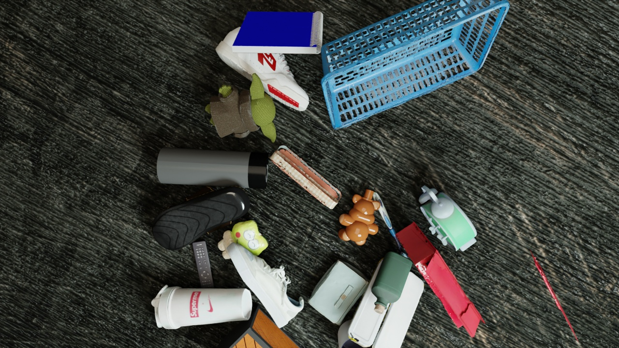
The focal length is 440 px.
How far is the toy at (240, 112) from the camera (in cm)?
98.6
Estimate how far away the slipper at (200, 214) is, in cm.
101.7
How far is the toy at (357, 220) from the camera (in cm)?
102.4
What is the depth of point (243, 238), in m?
1.01
